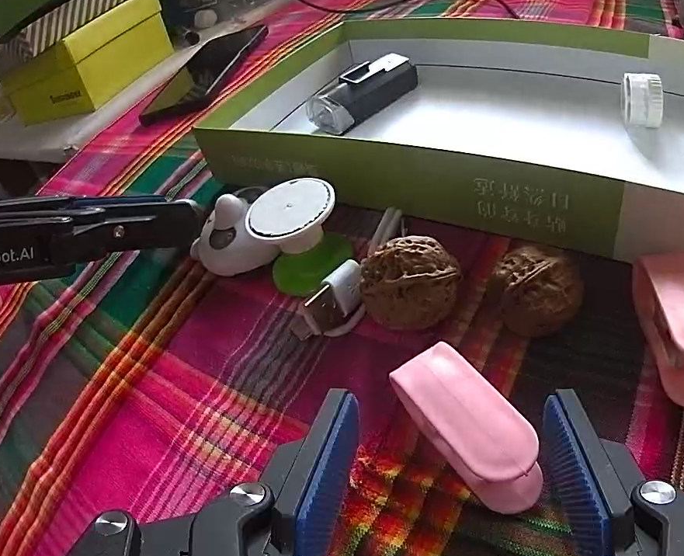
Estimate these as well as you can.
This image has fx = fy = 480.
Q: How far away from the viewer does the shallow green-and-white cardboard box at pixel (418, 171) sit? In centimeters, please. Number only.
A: 16.9
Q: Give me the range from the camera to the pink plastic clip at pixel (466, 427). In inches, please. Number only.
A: 4.1
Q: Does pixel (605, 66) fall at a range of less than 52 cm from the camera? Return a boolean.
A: true
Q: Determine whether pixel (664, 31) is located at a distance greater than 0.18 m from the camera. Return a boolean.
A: true
